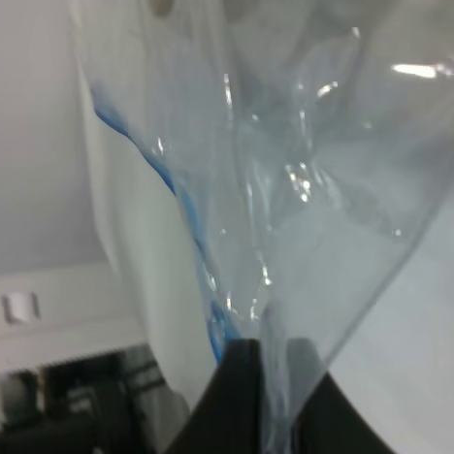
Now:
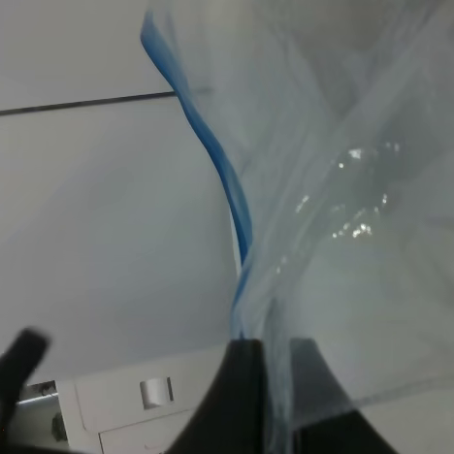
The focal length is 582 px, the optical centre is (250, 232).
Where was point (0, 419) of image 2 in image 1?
on the gripper
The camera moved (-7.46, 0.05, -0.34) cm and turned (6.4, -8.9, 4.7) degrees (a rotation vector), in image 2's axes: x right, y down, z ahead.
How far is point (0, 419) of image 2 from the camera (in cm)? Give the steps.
In image 1: it moves with the camera, so can't triangulate
Depth by eye ~ 9.2 cm
